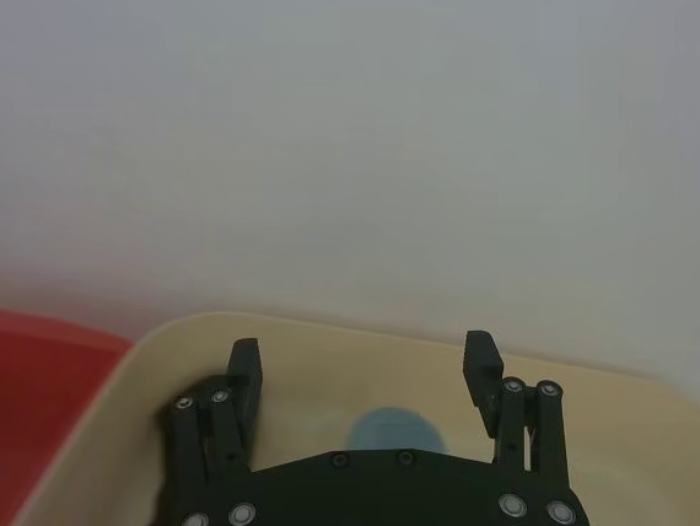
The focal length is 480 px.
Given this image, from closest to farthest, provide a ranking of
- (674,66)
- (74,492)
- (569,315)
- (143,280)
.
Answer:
(674,66), (74,492), (569,315), (143,280)

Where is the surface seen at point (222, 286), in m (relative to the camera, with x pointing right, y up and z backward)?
(-0.077, -0.015, -0.292)

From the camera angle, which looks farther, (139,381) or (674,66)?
(139,381)

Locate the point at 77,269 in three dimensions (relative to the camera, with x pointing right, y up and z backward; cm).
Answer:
(-17.5, -0.4, -30.7)

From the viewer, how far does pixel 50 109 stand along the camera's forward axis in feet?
0.794

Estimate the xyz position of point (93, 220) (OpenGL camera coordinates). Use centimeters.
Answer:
(-15.1, 2.5, -28.1)

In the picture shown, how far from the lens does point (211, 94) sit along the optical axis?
0.221 meters

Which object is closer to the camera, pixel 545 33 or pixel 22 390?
pixel 545 33

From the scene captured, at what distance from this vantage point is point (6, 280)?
0.324 metres

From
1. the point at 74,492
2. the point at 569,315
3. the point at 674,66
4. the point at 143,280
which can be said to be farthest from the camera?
the point at 143,280

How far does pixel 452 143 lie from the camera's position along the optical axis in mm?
215

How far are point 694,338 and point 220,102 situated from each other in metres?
0.269

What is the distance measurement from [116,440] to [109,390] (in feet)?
0.096

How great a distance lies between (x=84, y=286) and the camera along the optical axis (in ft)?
1.030

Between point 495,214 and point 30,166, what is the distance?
255 millimetres

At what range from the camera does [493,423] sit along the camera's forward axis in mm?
144

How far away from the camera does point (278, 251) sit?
27.0 cm

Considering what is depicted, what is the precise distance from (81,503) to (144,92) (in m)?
0.195

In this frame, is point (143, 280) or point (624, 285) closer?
point (624, 285)

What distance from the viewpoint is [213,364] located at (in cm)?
28.4

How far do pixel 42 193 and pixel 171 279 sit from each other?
8.8cm

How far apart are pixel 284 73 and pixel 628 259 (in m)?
0.184

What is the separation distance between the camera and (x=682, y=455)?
0.279m
